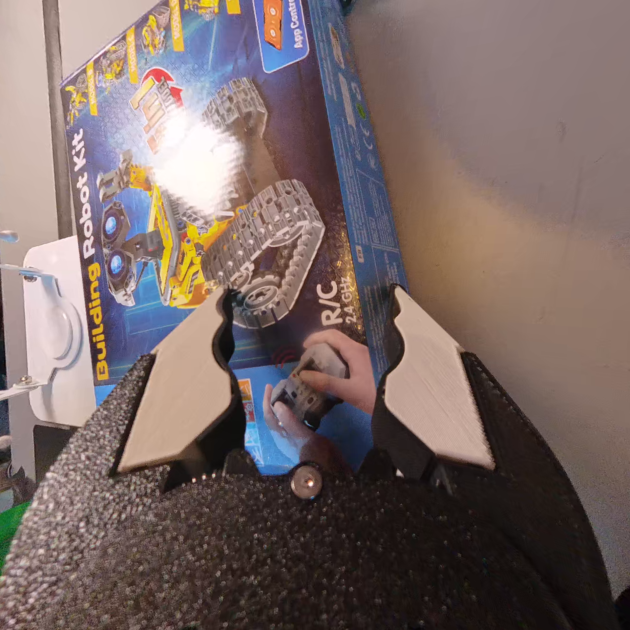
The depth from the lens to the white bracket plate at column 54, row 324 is 320 mm.
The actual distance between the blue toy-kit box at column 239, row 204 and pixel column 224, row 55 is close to 90 mm.
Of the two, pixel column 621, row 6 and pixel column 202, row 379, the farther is pixel column 621, row 6.
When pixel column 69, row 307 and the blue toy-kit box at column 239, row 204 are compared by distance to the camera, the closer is the blue toy-kit box at column 239, row 204.
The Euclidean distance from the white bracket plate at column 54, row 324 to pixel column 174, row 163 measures 291 mm.
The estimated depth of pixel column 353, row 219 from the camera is 132 mm.
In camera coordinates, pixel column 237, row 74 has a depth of 151 mm.
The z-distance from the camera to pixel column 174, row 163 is 169 mm.
